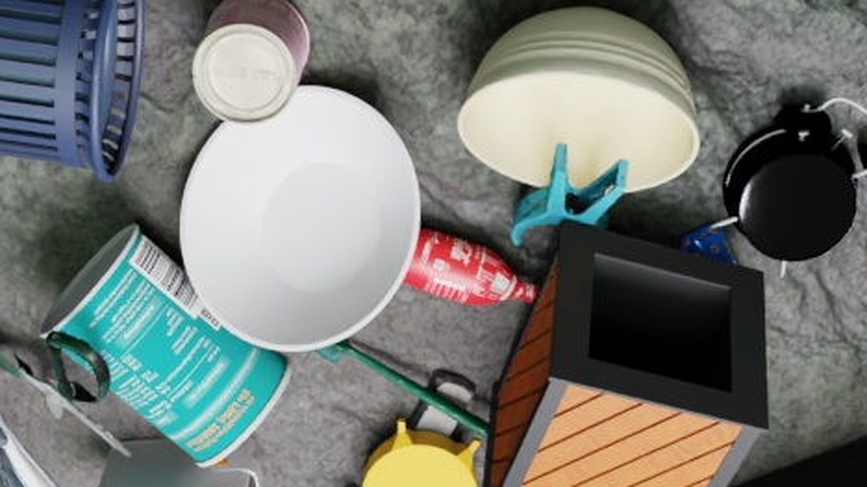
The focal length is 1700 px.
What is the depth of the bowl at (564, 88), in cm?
106.8
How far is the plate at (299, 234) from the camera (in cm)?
113.1
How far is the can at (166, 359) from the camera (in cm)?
117.4
